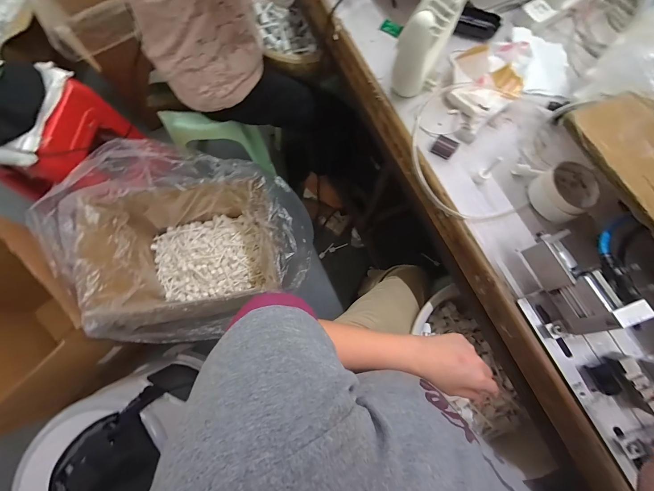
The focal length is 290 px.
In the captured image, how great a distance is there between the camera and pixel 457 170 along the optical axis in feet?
1.668

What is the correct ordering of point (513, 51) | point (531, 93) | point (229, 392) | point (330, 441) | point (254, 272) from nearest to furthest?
1. point (330, 441)
2. point (229, 392)
3. point (513, 51)
4. point (531, 93)
5. point (254, 272)

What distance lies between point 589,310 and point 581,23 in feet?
2.127

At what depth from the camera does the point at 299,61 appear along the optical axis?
0.801 meters

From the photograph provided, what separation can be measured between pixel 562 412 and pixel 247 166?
0.791 meters

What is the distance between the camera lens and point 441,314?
0.682 m

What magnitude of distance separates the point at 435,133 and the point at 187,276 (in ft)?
2.914

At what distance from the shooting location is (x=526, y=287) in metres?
0.449

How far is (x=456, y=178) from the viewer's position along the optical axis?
19.87 inches

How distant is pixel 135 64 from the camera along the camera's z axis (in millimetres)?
1040

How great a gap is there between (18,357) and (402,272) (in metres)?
1.208

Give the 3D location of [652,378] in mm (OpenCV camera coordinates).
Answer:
(416, 170, 370)

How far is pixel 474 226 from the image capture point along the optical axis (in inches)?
18.92

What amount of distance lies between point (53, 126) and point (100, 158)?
0.667ft

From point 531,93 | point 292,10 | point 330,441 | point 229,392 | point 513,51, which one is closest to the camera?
point 330,441

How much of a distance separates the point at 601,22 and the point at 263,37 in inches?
31.24

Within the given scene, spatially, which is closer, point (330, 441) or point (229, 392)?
point (330, 441)

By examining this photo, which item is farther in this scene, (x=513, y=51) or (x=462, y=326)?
(x=462, y=326)

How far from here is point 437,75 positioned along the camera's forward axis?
0.568 metres

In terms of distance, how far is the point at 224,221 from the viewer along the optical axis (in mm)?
1003

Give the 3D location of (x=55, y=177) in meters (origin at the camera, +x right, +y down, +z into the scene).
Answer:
(-0.766, -0.192, 0.818)

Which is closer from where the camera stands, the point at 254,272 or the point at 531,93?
the point at 531,93

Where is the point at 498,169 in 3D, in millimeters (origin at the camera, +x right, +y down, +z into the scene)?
(304, -134, 515)
